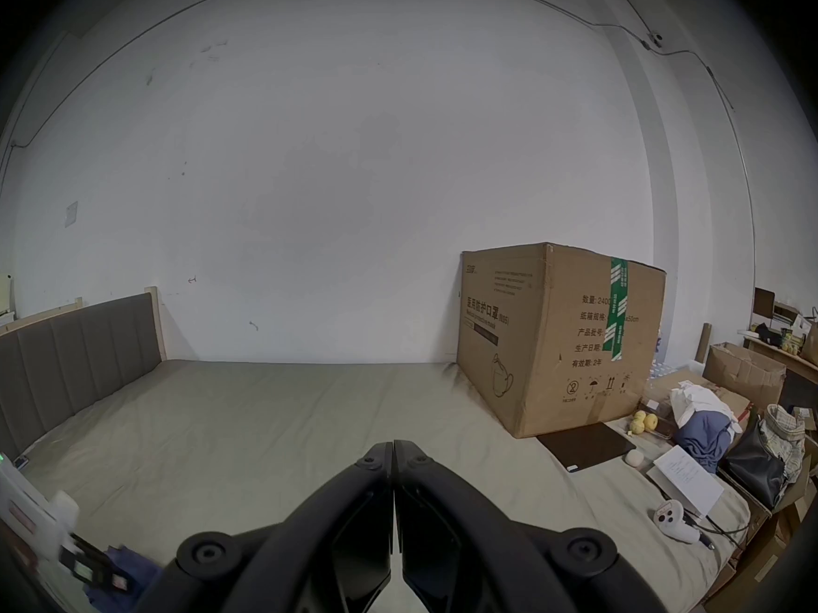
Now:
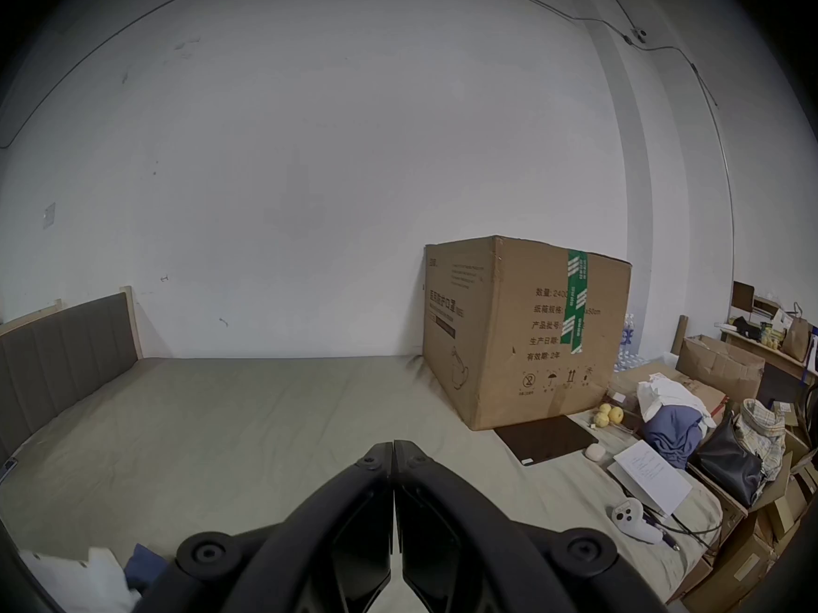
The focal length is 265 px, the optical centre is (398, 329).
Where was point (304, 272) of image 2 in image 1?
[338, 277]
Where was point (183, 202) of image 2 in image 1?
[212, 203]
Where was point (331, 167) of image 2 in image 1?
[366, 171]
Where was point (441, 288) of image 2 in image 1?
[481, 295]
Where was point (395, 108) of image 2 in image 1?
[428, 113]
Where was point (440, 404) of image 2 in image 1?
[481, 412]
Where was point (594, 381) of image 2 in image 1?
[630, 388]
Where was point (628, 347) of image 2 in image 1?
[656, 356]
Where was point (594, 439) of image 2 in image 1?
[632, 445]
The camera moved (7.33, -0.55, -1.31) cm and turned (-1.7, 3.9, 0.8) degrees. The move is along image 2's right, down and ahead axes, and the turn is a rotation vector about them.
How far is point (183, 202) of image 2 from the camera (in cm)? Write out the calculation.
Match in image 1: (212, 203)
Lens distortion: too large to triangulate
Estimated depth ≈ 85.9 cm
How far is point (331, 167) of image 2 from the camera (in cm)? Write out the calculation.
Match in image 1: (366, 171)
Lens distortion: too large to triangulate
Estimated depth ≈ 95.8 cm
